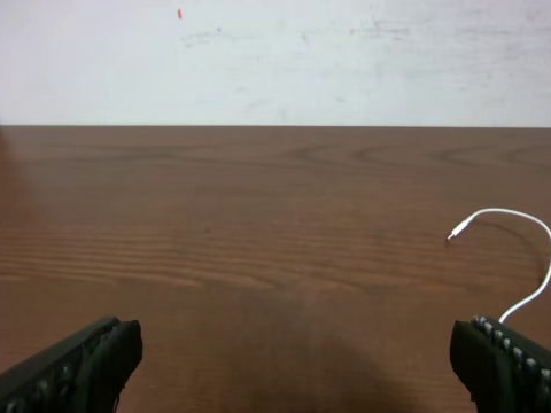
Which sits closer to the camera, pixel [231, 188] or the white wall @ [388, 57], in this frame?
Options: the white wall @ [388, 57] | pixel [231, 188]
pixel [231, 188]
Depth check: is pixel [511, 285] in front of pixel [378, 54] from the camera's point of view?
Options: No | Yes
Yes
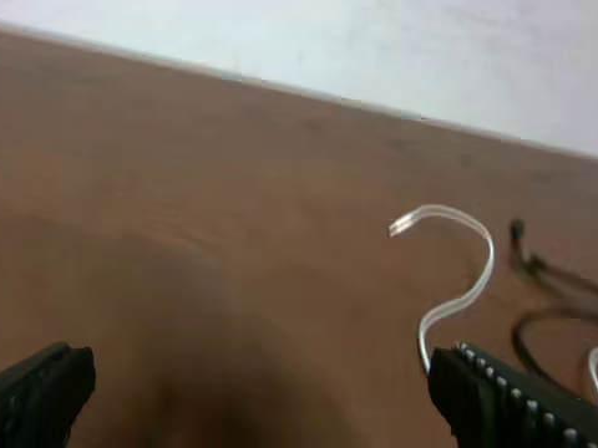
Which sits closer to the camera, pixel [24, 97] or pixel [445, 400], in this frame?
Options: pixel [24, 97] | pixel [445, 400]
pixel [445, 400]
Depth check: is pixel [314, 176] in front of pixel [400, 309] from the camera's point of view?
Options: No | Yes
No
